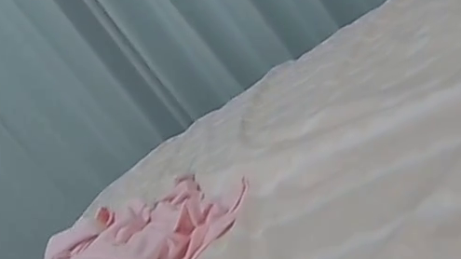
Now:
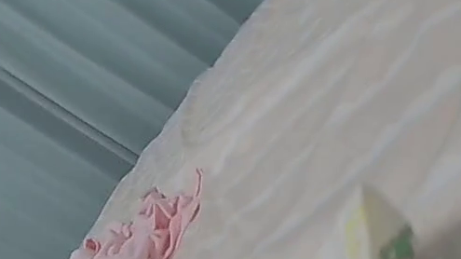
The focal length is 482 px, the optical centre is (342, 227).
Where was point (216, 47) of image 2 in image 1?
[306, 42]
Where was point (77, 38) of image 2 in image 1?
out of view
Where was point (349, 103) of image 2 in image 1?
[453, 194]
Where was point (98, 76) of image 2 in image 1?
[177, 29]
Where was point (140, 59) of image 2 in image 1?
[225, 26]
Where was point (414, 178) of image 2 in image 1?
out of view
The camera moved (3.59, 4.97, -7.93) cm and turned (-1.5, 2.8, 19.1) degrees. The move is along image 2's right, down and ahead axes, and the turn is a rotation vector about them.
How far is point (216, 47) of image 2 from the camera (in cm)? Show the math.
Match in image 1: (306, 42)
Lens distortion: too large to triangulate
Depth ≈ 144.0 cm
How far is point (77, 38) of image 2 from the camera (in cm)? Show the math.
Match in image 1: out of view, so can't triangulate
Depth ≈ 133.3 cm
